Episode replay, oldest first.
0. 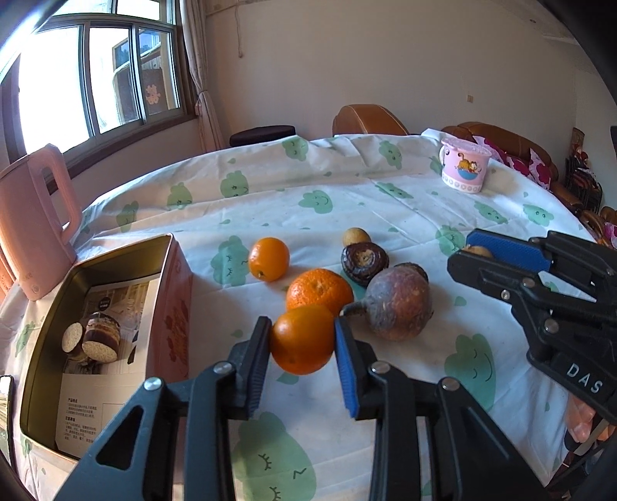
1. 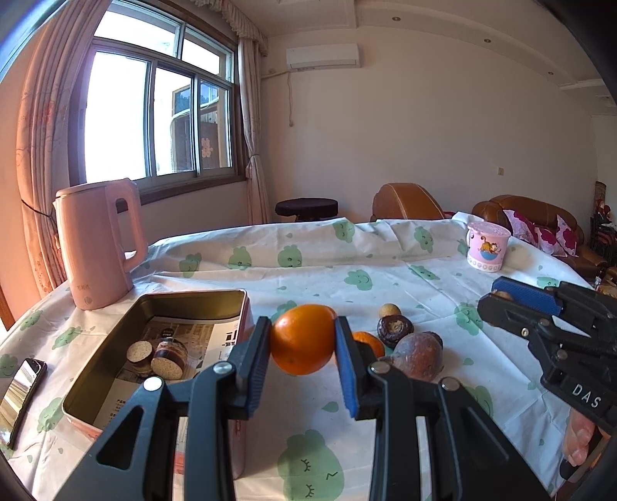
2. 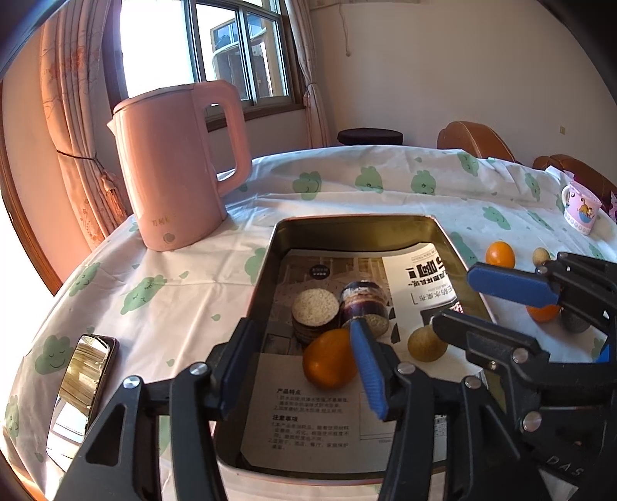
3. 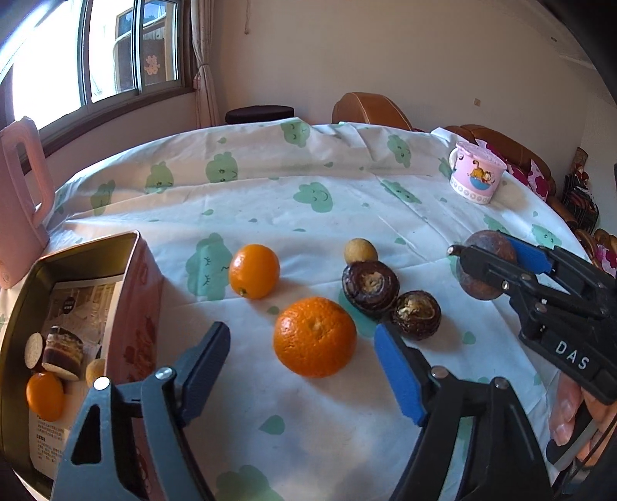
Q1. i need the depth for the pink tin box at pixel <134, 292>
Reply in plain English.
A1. Around 119 millimetres.

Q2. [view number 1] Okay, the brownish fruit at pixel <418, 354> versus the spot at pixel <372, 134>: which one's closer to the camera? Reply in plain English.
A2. It looks like the brownish fruit at pixel <418, 354> is nearer.

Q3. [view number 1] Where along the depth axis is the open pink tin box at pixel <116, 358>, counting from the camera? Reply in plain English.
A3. Depth: 180 millimetres.

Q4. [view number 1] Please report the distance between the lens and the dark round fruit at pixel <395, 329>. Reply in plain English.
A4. 227 millimetres or so.

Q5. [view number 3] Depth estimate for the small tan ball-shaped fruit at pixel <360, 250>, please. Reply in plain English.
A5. Depth: 176 millimetres.

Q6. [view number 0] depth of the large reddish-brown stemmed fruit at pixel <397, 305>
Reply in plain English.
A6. Approximately 124 millimetres.

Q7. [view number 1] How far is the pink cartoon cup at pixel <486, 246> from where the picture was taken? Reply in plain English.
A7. 356 millimetres.

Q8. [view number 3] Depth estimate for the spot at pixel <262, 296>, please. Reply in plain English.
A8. Somewhere near 159 millimetres.

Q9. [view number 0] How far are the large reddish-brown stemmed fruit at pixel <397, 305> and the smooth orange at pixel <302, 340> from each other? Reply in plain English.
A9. 59 millimetres

